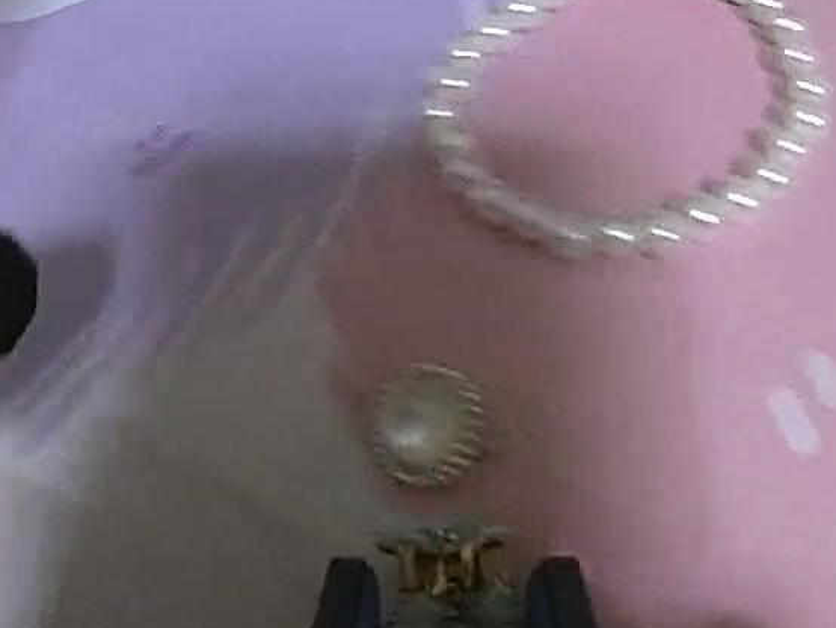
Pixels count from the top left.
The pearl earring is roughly 1.9 centimetres across.
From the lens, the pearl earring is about 14.1 centimetres away.
